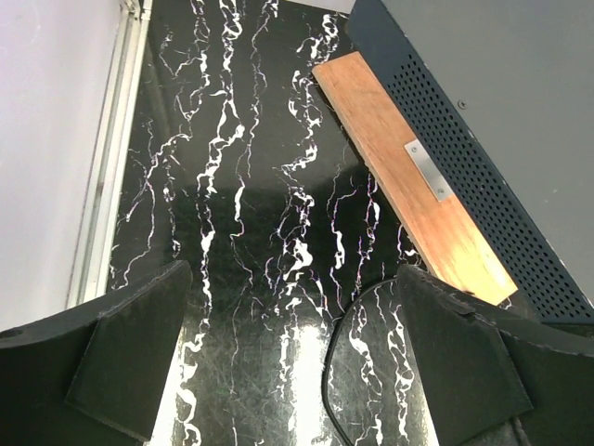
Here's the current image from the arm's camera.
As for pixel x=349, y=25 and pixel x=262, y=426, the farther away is pixel x=262, y=426.
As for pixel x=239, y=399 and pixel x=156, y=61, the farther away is pixel x=156, y=61.
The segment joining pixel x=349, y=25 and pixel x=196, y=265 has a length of 32 cm.
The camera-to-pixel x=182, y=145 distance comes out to 48 cm.
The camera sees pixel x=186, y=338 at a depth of 43 cm.
